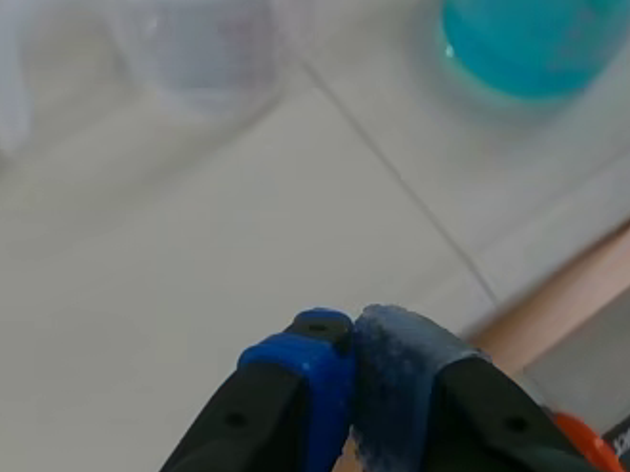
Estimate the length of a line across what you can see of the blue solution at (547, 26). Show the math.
Real size ≈ 6.9 cm
Opposite edges: (446, 1), (619, 45)
Size in pixels = √((619 − 446)² + (45 − 1)²) = 179 px
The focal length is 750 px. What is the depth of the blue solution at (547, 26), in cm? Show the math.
Distance = focal length × real size / size in pixels = 750 × 6.9 / 179 = 28.9 cm
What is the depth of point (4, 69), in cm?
26.5
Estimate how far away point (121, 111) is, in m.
0.309
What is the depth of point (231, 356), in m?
0.278
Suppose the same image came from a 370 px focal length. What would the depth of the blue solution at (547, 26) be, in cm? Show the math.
Distance = focal length × real size / size in pixels = 370 × 6.9 / 179 = 14.3 cm
